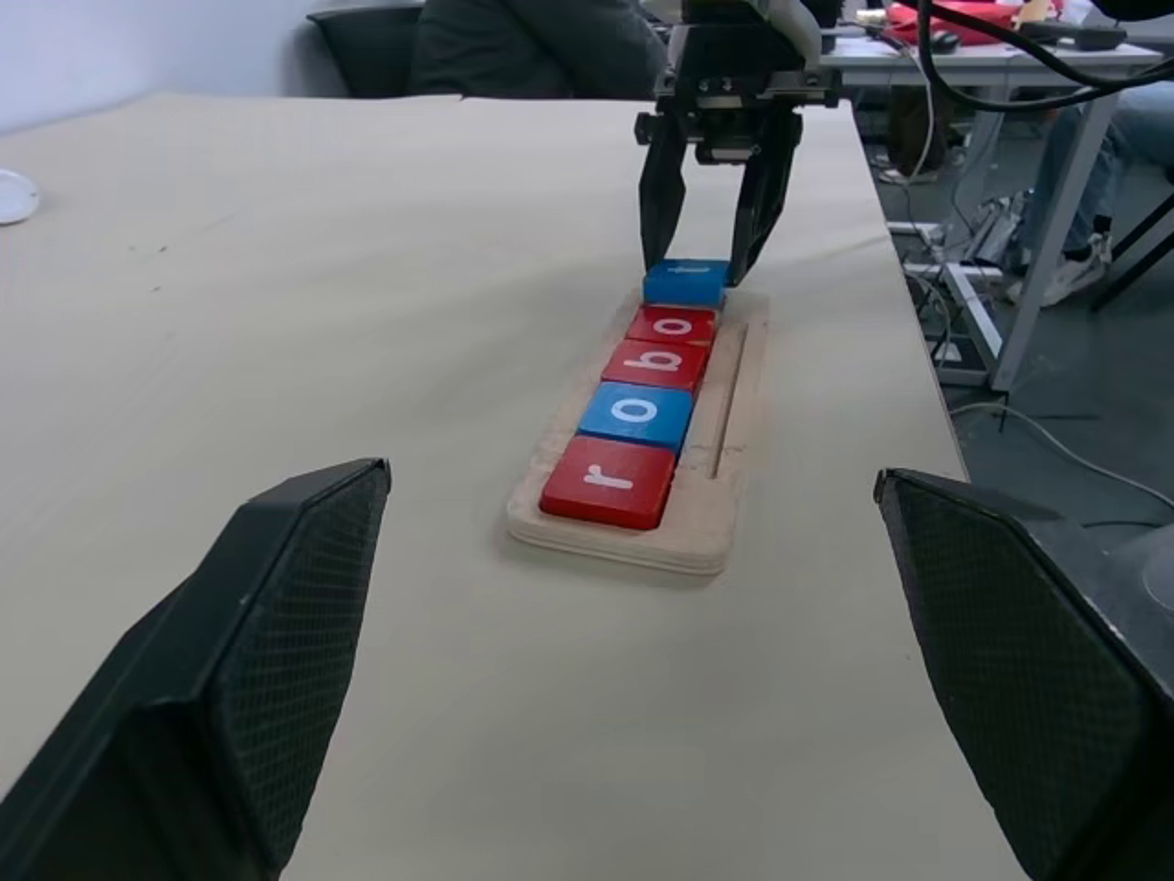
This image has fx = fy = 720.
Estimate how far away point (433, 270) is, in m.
0.328
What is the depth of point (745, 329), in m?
0.266
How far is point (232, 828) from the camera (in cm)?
6.1
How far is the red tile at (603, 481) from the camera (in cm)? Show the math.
Real span ≈ 3.0 cm
Edges: (552, 472), (666, 492)
Apparent span = √((666 - 552)² + (492 - 472)²) = 116 px
Depth = focal length · real span / apparent span = 720 · 3.0 / 116 = 18.6 cm
